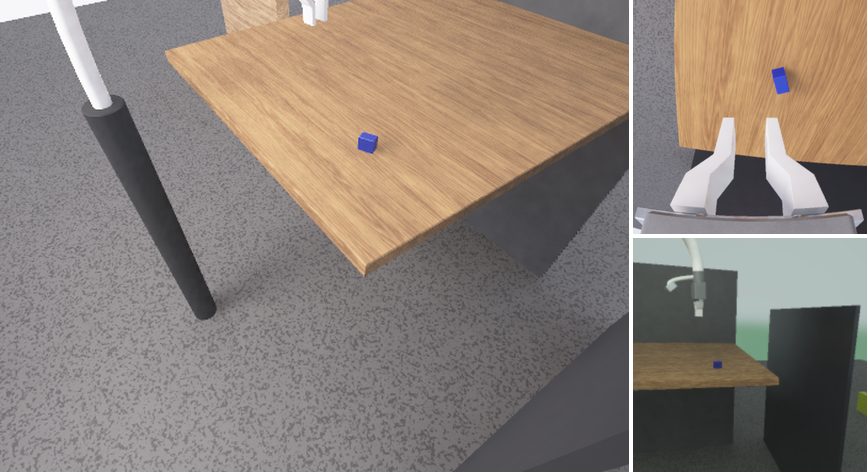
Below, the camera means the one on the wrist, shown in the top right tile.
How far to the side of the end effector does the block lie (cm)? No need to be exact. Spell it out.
right five centimetres

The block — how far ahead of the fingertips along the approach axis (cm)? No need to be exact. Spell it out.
nineteen centimetres

